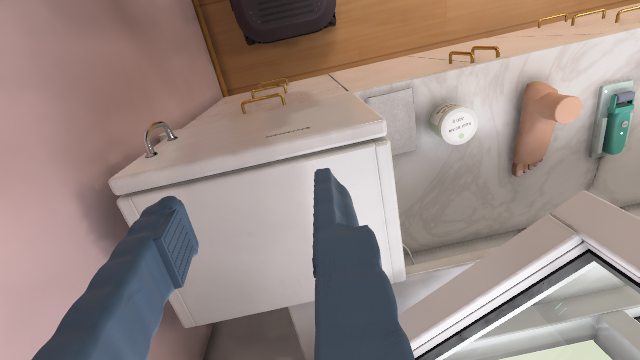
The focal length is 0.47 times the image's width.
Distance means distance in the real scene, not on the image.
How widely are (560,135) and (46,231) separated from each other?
1126 mm

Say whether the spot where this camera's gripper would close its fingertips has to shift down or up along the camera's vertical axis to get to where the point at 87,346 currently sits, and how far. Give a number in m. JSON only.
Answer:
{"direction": "down", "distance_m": 0.039}

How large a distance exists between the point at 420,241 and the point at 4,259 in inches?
35.39

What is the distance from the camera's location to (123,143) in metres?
0.64

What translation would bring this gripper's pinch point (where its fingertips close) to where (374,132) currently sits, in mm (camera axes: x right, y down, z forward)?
(80, -79, 256)

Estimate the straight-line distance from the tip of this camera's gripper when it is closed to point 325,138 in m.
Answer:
0.26

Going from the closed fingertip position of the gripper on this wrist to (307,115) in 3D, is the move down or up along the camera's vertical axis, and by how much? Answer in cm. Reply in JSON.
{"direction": "up", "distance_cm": 12.7}

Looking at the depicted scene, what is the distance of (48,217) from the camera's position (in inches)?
17.16

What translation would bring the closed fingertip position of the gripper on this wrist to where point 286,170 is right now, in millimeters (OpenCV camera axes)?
(-48, -24, 267)

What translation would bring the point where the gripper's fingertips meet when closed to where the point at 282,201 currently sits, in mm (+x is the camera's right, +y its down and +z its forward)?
(-57, 23, 286)

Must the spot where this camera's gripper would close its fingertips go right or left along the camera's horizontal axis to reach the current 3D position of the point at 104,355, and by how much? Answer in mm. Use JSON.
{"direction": "left", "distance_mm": 65}

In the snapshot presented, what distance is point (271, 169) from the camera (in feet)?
1.50

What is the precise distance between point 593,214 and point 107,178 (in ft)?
2.62

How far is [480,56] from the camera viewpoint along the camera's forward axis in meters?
0.98

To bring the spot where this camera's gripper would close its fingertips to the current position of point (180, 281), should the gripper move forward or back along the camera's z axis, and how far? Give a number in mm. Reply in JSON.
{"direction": "back", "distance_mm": 38}

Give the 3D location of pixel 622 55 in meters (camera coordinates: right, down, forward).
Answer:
(0.749, -0.308, 0.770)

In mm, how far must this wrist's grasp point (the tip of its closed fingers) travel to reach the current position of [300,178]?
275

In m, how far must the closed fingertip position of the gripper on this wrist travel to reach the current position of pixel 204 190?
0.32

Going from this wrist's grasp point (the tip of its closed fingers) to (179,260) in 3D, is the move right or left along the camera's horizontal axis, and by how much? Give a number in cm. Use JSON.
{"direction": "left", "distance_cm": 7.1}

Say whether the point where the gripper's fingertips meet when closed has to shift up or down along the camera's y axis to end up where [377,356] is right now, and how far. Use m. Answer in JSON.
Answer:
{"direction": "down", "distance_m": 0.028}
